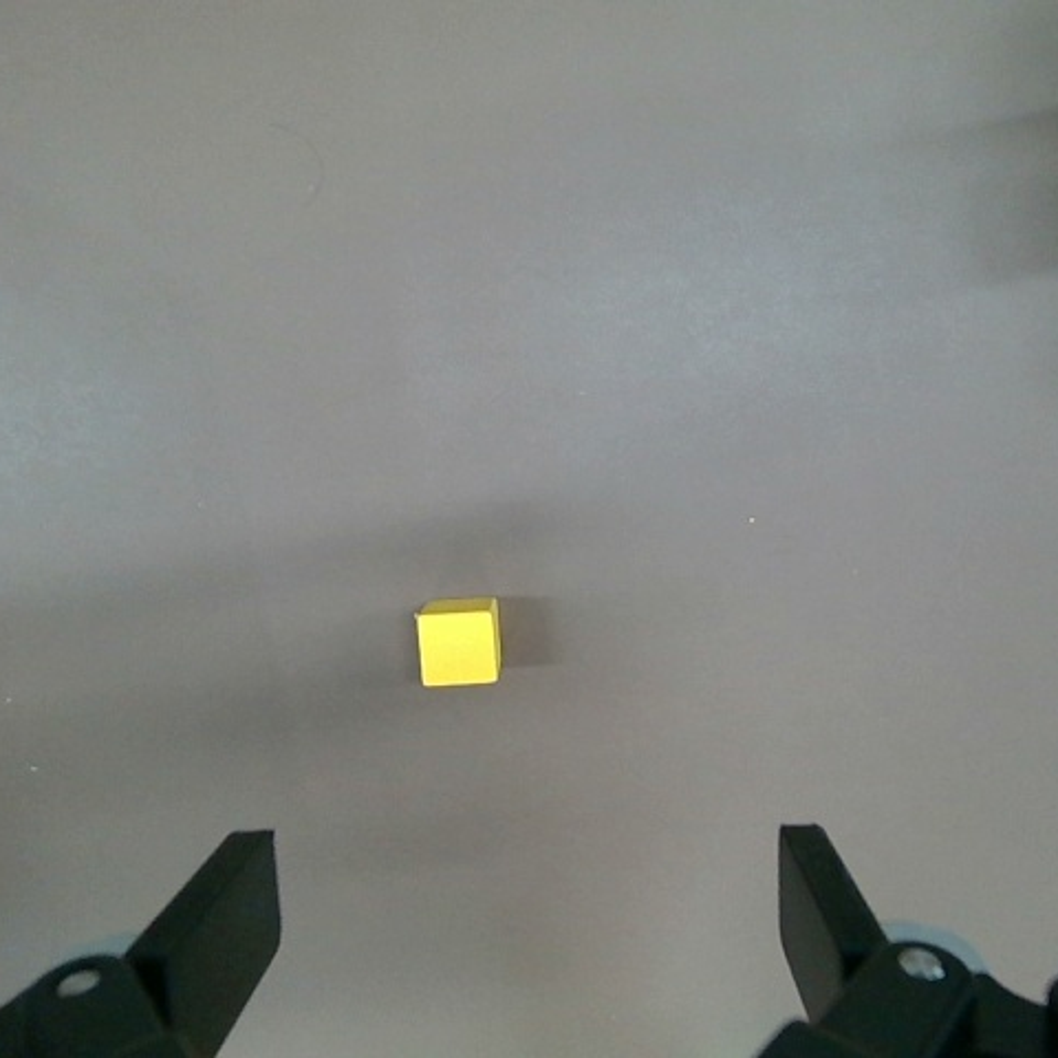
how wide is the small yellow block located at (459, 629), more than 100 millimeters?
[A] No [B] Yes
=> [A]
